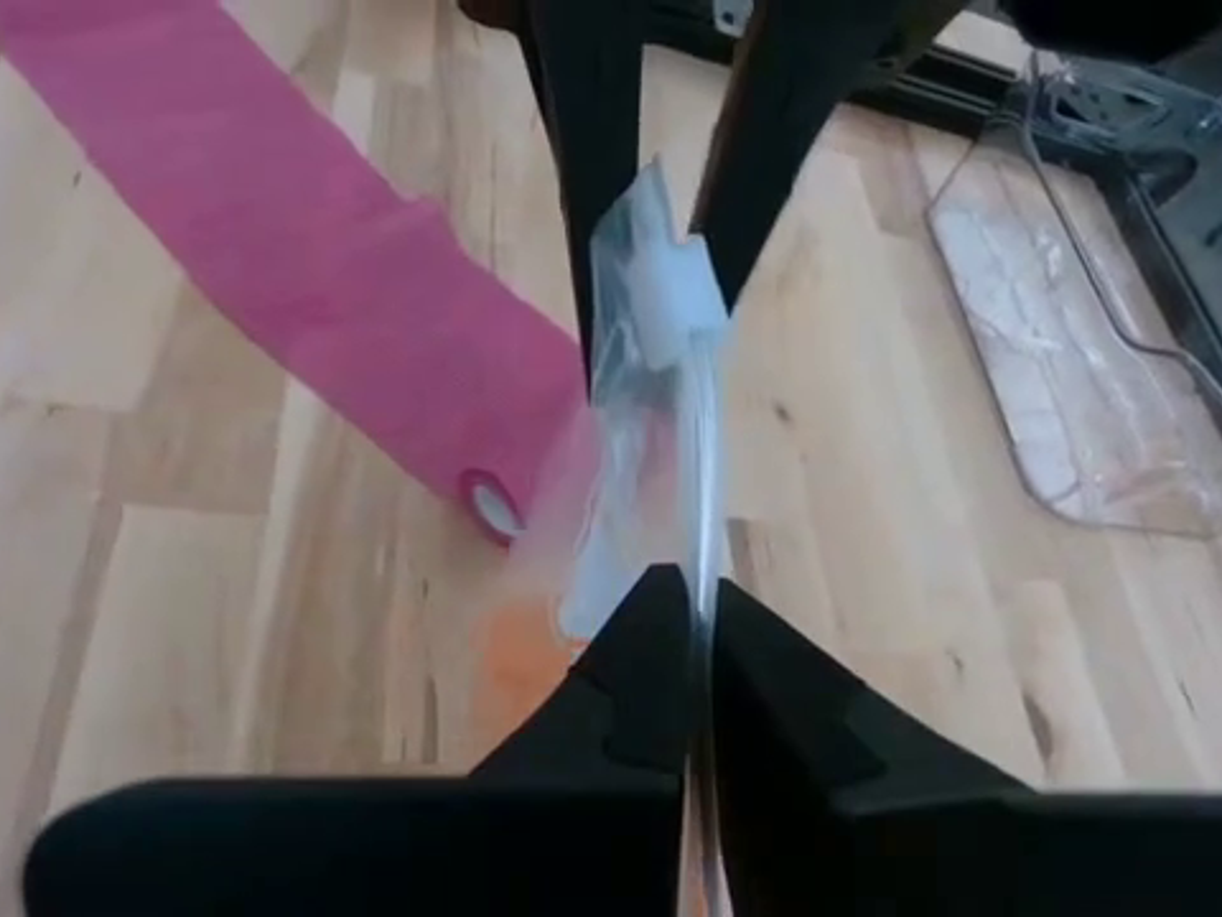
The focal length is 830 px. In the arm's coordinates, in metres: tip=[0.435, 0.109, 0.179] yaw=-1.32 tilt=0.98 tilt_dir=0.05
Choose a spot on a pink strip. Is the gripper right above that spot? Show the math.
Pink strip: at (332, 266)
Spot straight below the gripper: (485, 841)
Error right in the image ≈ -0.085 m
Error up in the image ≈ 0.214 m
Image right, in the arm's axes = (cos(yaw), sin(yaw)) = (cos(-1.32), sin(-1.32)) = (0.248, -0.969)
Image up, in the arm's axes = (-sin(yaw), cos(yaw)) = (0.969, 0.248)
Move = error right * image right + error up * image up = -0.085 * (0.248, -0.969) + 0.214 * (0.969, 0.248) = (0.186, 0.135) m
New position = tip + move = (0.435, 0.109) + (0.186, 0.135) = (0.621, 0.244) m
Length of the move = sqrt(0.186^2 + 0.135^2) = 0.230 m
Lined up (within 0.02 m)? 0.230 >= 0.02, so no
